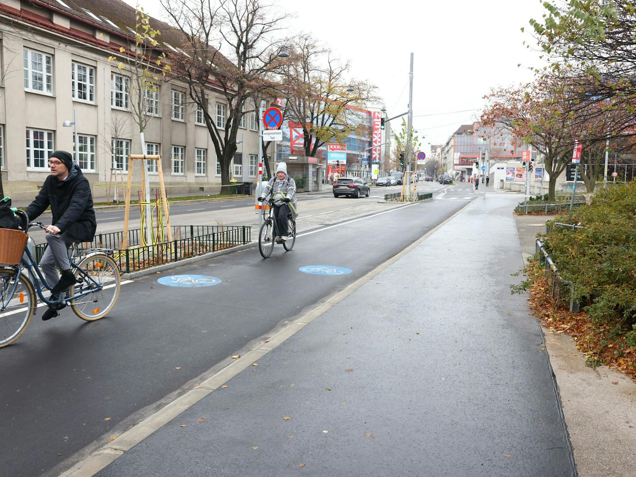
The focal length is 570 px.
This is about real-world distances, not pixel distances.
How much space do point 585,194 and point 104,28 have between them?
28049 mm

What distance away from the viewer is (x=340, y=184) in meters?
41.8

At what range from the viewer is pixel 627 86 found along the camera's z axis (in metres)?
8.53

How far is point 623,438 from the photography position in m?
3.55

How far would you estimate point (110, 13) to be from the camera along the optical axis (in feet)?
126

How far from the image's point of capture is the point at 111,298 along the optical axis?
6734 millimetres

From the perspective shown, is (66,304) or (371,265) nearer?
(66,304)

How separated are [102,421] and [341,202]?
30.8 m

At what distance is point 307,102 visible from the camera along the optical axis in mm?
50531

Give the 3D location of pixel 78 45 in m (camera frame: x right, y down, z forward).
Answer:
(-13.09, -10.55, 31.09)

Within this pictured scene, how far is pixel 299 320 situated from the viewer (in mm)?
6496

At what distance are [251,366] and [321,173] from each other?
55.8 m

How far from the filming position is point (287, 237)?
39.5 ft

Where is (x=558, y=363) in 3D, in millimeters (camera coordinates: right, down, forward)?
(2112, 1100, 4992)

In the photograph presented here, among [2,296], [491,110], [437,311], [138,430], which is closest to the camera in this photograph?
[138,430]

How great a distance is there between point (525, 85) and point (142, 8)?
16107 mm

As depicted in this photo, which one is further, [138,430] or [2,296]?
[2,296]

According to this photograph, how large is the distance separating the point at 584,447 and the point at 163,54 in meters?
30.8

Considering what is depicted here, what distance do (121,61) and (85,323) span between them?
30893 millimetres

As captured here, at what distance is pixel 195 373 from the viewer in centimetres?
479

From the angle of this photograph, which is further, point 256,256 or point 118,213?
point 118,213

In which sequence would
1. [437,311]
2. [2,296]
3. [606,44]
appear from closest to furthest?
[2,296] < [437,311] < [606,44]

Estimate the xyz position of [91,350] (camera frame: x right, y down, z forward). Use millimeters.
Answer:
(-2119, 1050, 5308)
